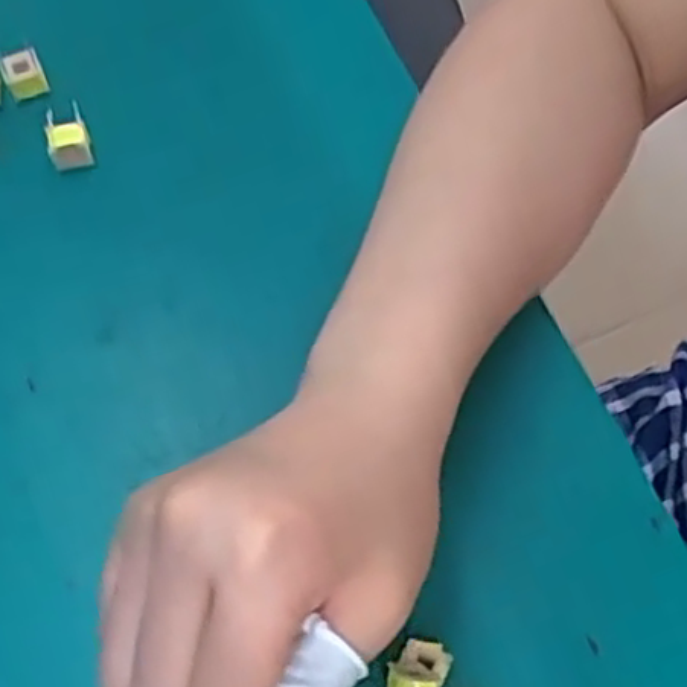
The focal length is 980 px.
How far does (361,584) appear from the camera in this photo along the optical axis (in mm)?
245

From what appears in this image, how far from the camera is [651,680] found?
1.074ft

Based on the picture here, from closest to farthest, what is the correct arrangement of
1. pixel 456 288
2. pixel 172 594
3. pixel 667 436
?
1. pixel 172 594
2. pixel 456 288
3. pixel 667 436

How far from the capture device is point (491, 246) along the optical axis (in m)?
0.33

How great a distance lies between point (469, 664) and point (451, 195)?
15.7cm

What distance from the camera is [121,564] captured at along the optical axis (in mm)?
255

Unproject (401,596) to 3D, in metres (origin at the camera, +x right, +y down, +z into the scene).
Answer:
(0.015, 0.068, 0.252)

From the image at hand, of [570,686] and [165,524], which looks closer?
[165,524]

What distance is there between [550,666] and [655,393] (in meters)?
0.24

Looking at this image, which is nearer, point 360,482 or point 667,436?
point 360,482

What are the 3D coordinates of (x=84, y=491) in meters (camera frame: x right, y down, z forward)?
(-0.097, 0.057, 0.361)

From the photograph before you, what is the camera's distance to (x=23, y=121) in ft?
1.48

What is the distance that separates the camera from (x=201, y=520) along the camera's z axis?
8.95 inches

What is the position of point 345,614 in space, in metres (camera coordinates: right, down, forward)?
(0.000, 0.070, 0.243)

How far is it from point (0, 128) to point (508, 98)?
22.2 cm

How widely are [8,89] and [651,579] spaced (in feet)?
1.08

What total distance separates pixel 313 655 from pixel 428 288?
0.12 m

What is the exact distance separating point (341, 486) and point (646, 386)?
344mm

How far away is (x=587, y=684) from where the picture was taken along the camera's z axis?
324 millimetres

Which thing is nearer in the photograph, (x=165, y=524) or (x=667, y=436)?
(x=165, y=524)

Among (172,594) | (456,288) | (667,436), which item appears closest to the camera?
(172,594)

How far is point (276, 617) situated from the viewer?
0.22 metres

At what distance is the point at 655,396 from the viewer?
52.9cm
